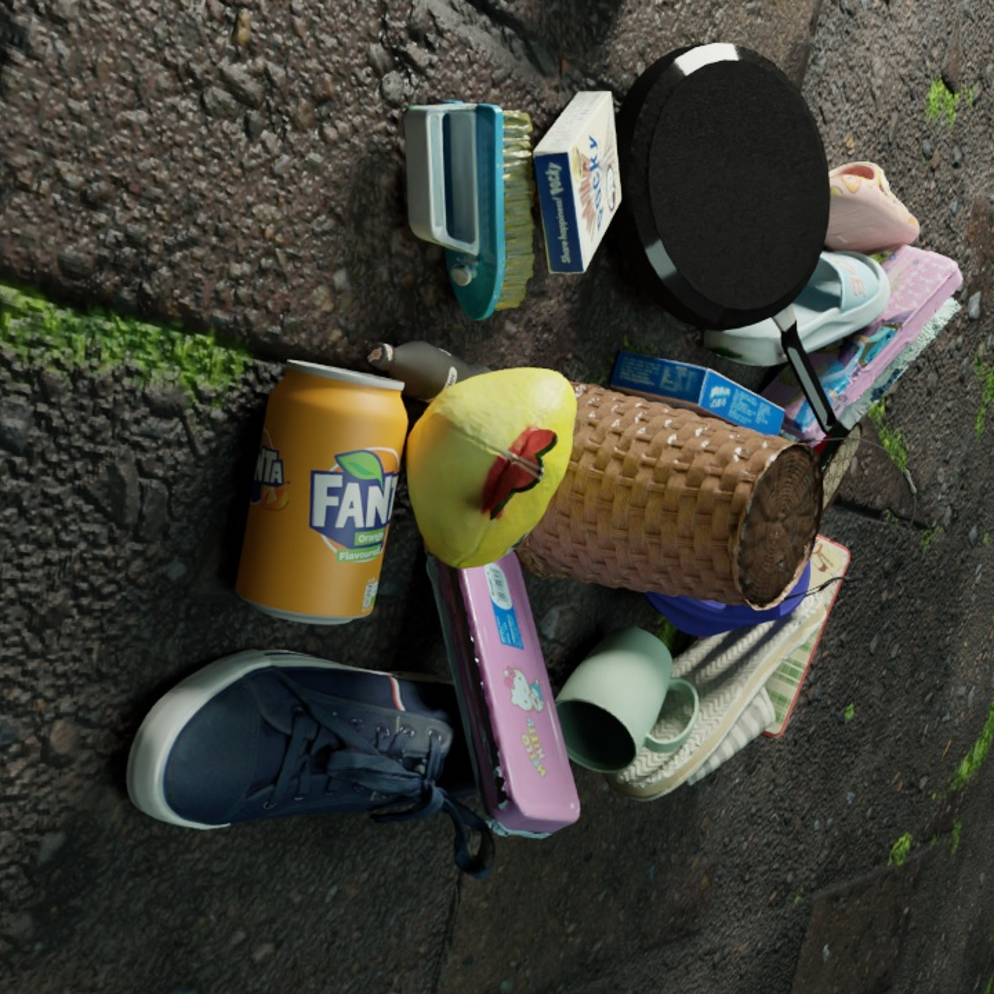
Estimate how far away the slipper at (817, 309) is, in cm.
116.8
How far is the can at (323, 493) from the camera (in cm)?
73.3
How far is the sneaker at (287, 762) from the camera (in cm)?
78.7
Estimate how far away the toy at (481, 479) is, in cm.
79.3
